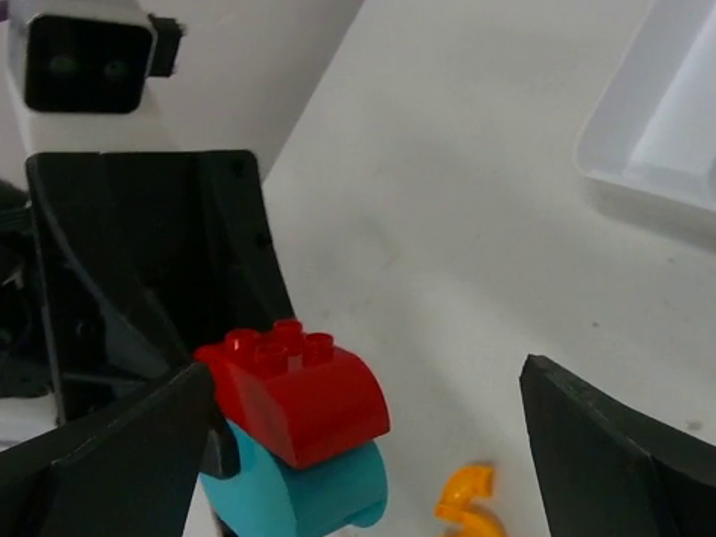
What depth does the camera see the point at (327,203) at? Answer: 56.0 cm
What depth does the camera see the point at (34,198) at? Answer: 20.9 cm
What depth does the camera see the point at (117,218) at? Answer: 21.2 cm
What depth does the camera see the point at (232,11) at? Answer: 66.6 cm
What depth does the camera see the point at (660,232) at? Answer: 28.7 cm
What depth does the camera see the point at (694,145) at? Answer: 28.6 cm
